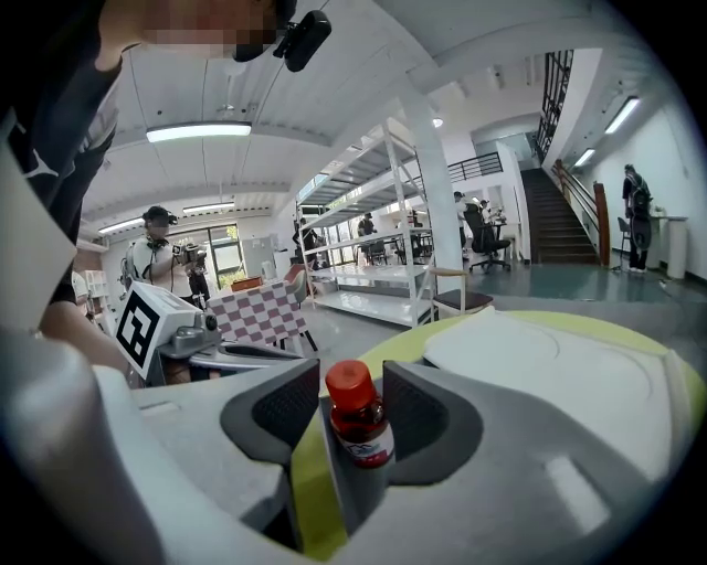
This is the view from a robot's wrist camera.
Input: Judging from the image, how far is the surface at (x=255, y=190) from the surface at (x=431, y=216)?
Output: 12.4 ft
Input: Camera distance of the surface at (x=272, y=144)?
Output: 6.9 ft
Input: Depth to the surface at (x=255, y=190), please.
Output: 10.9 ft
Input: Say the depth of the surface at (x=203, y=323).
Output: 0.5 ft
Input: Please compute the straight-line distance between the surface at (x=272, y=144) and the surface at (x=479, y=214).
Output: 11.6 ft
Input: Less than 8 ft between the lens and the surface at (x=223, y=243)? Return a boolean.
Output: false
